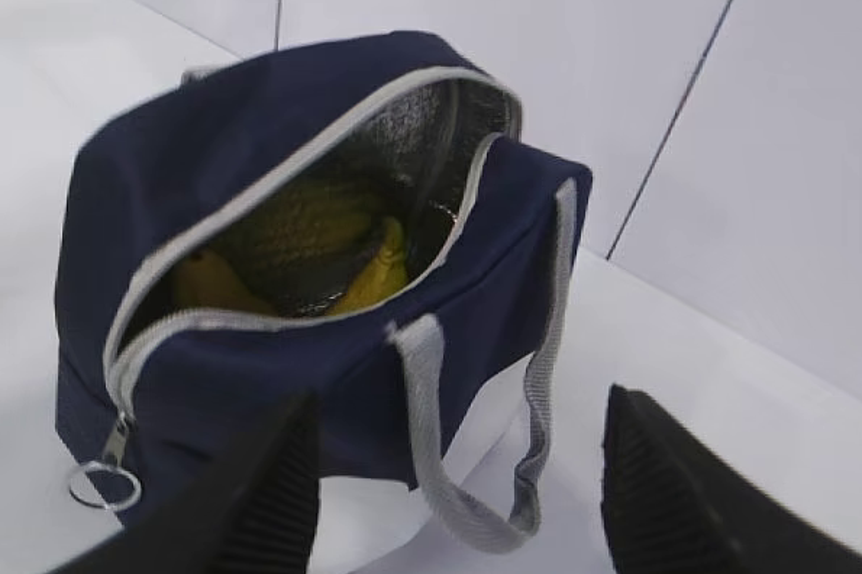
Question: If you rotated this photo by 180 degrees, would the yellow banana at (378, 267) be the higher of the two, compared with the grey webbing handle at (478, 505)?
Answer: No.

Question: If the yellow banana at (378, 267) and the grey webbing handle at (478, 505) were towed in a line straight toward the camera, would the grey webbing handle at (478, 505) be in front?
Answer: Yes.

